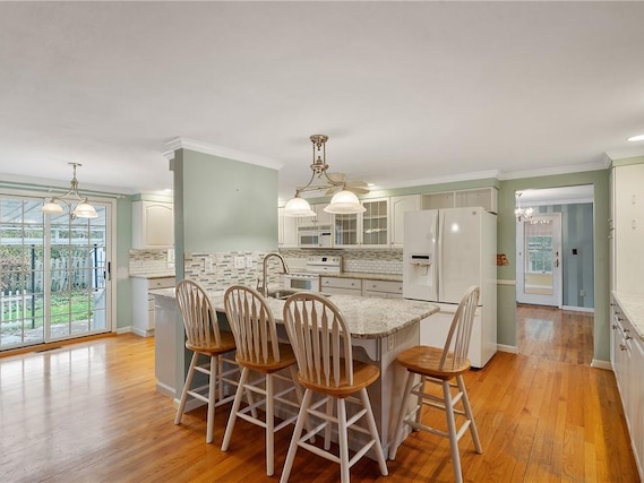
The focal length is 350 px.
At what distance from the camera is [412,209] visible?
15.5 feet

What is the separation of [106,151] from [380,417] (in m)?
3.26

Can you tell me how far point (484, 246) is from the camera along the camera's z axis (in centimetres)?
371

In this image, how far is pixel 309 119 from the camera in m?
2.44

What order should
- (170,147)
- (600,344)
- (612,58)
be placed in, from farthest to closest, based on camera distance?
1. (600,344)
2. (170,147)
3. (612,58)

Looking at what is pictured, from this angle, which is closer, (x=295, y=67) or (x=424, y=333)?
(x=295, y=67)

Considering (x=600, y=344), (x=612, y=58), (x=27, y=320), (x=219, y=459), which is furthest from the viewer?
(x=27, y=320)

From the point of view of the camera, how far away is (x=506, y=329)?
4235mm

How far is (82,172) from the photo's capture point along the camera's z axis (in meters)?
4.35

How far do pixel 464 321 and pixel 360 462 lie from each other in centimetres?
107

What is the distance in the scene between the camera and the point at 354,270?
563 centimetres

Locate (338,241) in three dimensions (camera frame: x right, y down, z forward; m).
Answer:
(0.27, 0.00, 5.49)

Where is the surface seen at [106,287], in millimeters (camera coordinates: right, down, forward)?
(-3244, 701, 5431)

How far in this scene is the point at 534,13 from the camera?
1294mm

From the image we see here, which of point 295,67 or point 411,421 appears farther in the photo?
point 411,421

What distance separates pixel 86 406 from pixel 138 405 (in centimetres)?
42

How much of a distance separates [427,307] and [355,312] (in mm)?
557

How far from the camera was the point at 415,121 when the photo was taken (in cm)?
245

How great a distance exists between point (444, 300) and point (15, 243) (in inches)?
212

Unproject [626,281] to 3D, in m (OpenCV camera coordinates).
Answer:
(2.78, 0.36, 3.13)

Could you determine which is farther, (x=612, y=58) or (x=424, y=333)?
(x=424, y=333)

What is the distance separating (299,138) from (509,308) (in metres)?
3.25

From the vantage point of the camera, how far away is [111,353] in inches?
176
